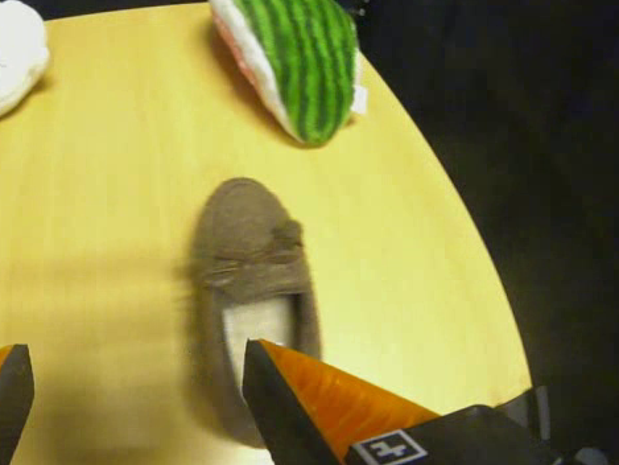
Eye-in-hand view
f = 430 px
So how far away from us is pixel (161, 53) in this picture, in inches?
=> It's about 21.3 inches away.
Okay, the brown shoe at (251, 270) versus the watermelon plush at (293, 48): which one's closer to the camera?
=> The brown shoe sits closer.
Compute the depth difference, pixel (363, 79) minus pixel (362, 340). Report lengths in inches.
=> Looks like 8.0 inches.
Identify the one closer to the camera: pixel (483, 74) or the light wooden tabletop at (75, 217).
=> That would be the light wooden tabletop at (75, 217).
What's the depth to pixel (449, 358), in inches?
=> I'd say 14.9 inches.
